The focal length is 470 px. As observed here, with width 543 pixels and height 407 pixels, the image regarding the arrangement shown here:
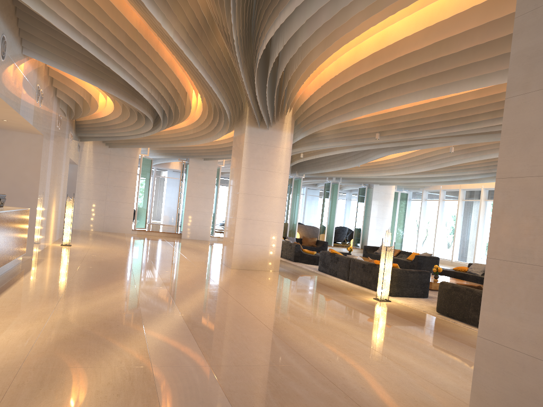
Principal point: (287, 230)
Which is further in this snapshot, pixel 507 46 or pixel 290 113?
pixel 290 113

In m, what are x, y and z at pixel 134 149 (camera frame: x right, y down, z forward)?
(-6.51, -3.46, 19.95)

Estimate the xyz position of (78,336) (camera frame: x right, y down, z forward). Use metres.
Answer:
(-2.10, 1.06, 4.70)

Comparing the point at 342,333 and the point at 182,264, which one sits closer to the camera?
the point at 342,333

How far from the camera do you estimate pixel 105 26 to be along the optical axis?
21.2ft

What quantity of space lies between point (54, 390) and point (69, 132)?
1308 centimetres

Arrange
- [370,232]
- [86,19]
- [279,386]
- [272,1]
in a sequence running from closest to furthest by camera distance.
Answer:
[279,386], [272,1], [86,19], [370,232]

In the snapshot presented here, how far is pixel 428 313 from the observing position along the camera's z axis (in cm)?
810

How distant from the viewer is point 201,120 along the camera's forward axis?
13672 millimetres

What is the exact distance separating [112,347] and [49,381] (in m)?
0.97

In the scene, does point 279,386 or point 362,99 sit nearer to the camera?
point 279,386

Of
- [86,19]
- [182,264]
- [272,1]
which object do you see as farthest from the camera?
[182,264]

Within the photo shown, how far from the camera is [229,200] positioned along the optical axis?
12440mm

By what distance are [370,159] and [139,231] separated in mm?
10647

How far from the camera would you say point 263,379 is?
4021mm

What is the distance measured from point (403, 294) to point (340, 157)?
881 centimetres

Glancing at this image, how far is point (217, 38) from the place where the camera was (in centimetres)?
702

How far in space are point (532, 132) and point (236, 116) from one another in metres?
9.96

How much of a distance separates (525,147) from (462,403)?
7.04 ft

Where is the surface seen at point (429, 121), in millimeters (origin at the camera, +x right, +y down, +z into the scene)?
(2959, -2273, 9798)

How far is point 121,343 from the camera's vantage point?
461 centimetres

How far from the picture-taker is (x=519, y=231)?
3.42 metres

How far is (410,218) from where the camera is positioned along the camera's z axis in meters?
25.0
